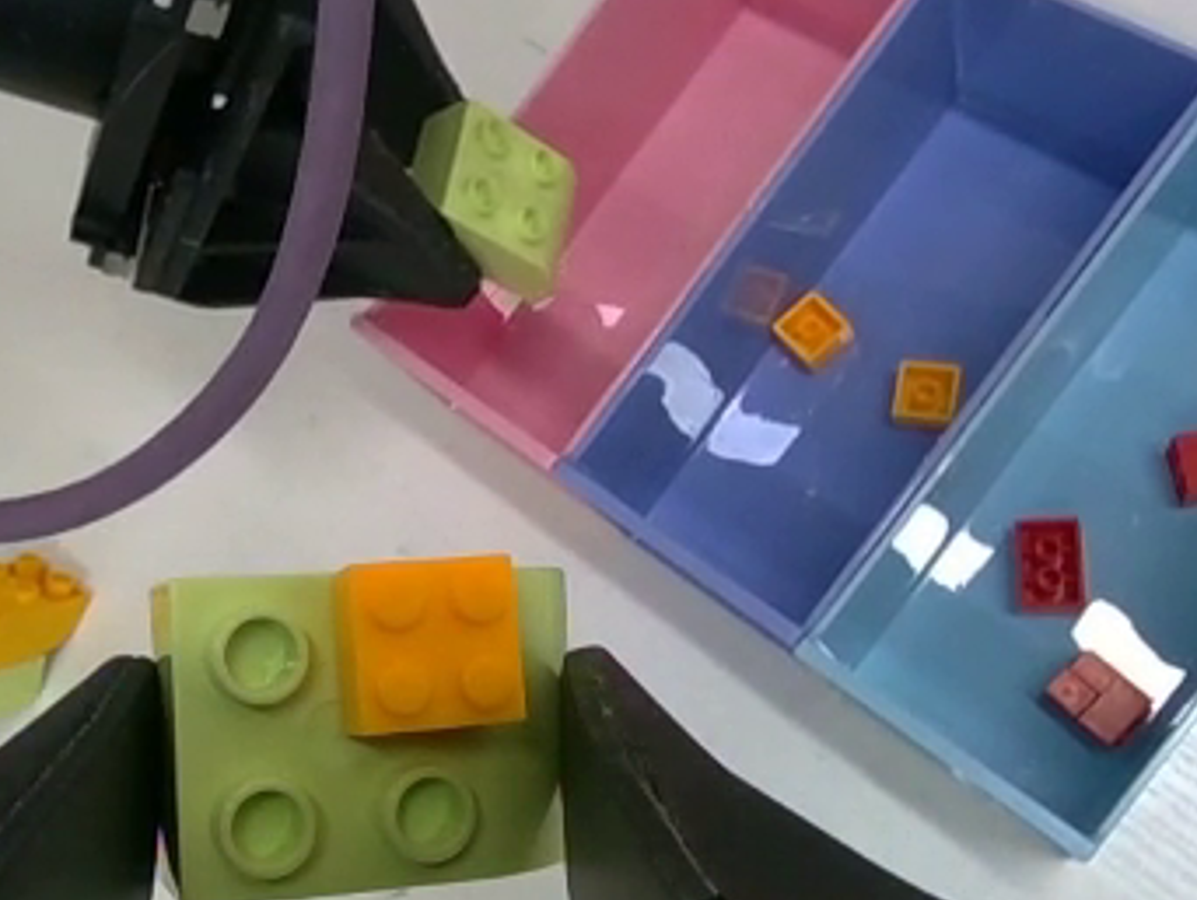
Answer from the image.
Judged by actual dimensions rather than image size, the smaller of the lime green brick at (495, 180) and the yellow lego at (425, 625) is the yellow lego.
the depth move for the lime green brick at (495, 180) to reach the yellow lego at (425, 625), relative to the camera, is closer
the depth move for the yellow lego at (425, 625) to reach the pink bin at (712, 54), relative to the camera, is farther
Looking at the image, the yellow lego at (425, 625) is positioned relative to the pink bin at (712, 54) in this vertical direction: down.
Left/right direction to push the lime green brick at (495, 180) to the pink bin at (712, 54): right.
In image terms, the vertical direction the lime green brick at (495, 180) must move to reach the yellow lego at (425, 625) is down.
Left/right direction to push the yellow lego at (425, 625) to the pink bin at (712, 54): right.
